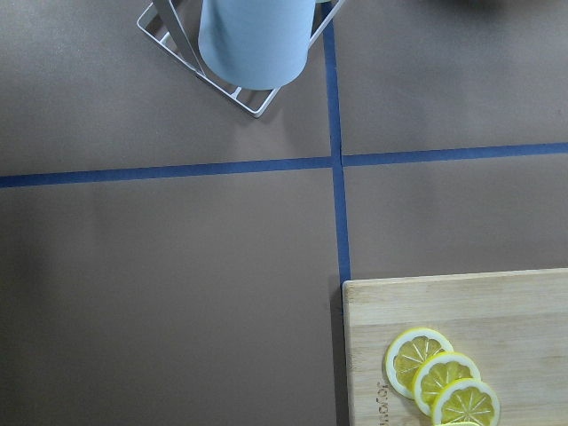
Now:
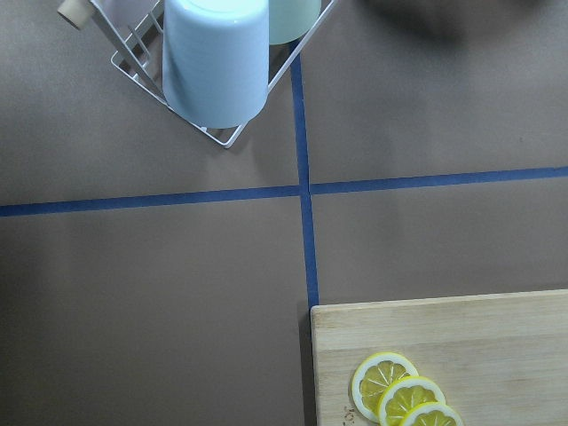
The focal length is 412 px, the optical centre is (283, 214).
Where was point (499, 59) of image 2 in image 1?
[538, 29]
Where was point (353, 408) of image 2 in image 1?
[387, 384]
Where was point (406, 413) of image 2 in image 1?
[441, 389]
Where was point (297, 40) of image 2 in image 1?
[331, 3]
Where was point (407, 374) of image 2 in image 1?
[442, 350]
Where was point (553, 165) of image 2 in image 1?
out of view
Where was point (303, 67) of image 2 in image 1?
[336, 32]
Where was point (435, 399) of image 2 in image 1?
[470, 375]
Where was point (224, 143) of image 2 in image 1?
[255, 111]
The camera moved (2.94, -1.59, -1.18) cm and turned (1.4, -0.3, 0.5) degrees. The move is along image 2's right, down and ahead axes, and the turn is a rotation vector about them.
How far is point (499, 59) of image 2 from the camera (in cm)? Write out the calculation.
In image 1: (538, 29)
Lens distortion: small
With the camera's turn undone = (538, 29) rotated by (-1.4, 0.3, -0.5) degrees = (537, 38)
Shift in x = 537 − 499 = 38 px
Pixels from centre = 537 − 283 = 254 px
Depth = (focal length × move right − pixels from centre × move ahead) / shift = (412 × 2.94 − 254 × (-1.18)) / 38 = (1211.28 − (-299.72)) / 38 = 1511 / 38 = 39.8 cm
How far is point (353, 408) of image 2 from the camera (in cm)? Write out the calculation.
In image 1: (387, 384)
Lens distortion: small
With the camera's turn undone = (387, 384) rotated by (-1.4, 0.3, -0.5) degrees = (392, 395)
Shift in x = 392 − 353 = 39 px
Pixels from centre = 392 − 283 = 109 px
Depth = (focal length × move right − pixels from centre × move ahead) / shift = (412 × 2.94 − 109 × (-1.18)) / 39 = (1211.28 − (-128.62)) / 39 = 1339.9 / 39 = 34.4 cm
